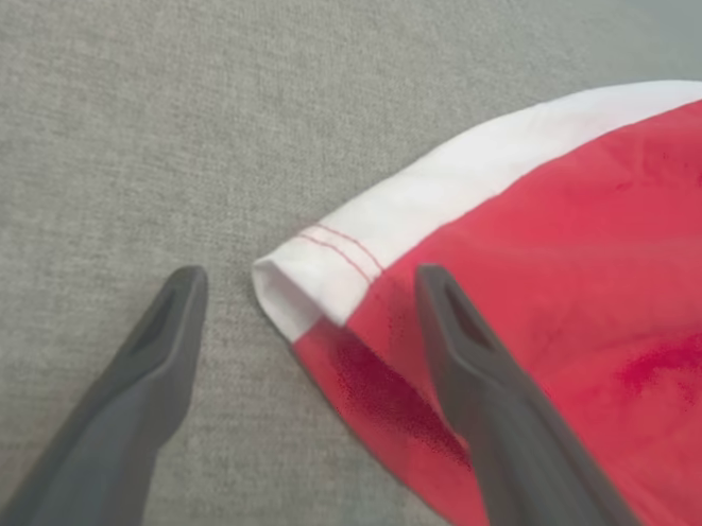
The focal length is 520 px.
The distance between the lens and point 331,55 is 6.1 in.
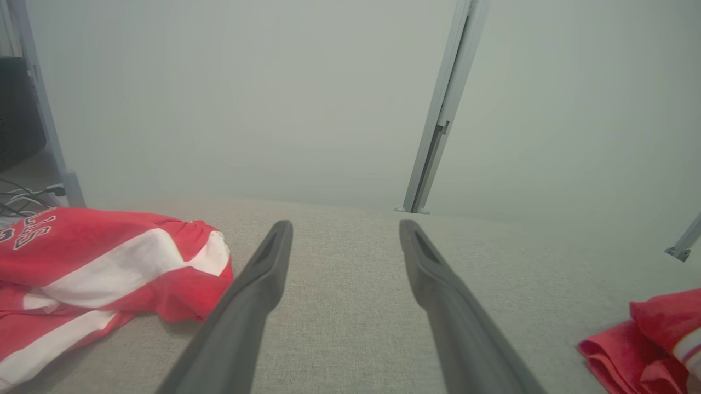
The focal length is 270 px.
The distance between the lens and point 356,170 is 29.7 in.
